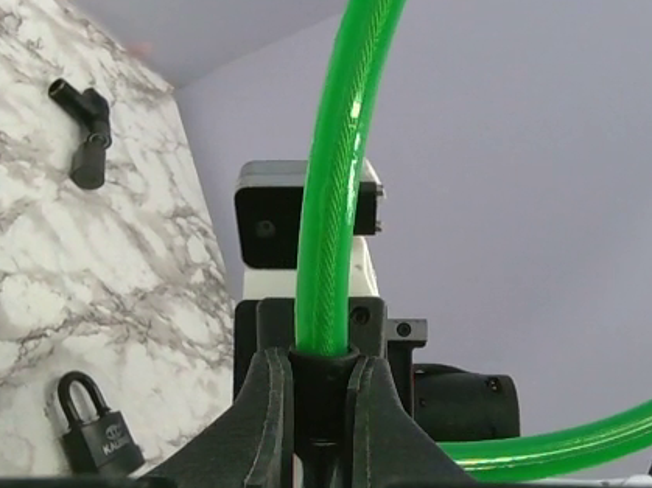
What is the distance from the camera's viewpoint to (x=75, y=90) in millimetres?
613

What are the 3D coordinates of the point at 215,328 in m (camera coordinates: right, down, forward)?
(-0.135, 0.105, 0.749)

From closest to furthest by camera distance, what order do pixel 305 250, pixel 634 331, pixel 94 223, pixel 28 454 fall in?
pixel 305 250 < pixel 28 454 < pixel 94 223 < pixel 634 331

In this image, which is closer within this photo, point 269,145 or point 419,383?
point 419,383

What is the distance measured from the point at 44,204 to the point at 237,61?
0.484 meters

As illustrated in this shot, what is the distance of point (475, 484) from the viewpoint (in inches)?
1.29

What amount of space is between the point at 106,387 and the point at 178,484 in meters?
0.473

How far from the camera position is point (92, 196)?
0.604 m

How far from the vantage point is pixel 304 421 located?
0.098m

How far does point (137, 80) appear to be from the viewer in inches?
32.31

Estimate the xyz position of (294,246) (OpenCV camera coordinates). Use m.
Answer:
(-0.013, 0.001, 0.262)

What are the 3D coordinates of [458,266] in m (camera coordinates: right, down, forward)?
(0.172, 0.030, 0.788)

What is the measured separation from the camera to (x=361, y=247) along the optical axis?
0.267m

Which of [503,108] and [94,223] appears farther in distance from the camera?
[503,108]

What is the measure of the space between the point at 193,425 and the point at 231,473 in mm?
571

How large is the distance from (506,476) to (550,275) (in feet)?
2.087

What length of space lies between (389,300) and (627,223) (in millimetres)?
314

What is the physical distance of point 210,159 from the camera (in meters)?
0.926

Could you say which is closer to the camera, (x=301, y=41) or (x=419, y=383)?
(x=419, y=383)

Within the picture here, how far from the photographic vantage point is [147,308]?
0.618 metres

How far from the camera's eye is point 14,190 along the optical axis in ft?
1.645

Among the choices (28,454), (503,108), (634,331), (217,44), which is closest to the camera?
(28,454)

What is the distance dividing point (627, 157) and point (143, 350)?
61.2 centimetres
